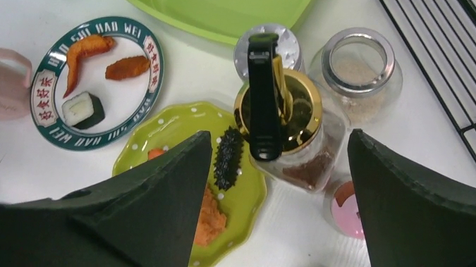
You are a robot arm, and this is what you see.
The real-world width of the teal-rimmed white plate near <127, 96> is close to 7.8 inches.
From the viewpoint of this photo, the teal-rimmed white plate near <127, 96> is 16.6 inches away.
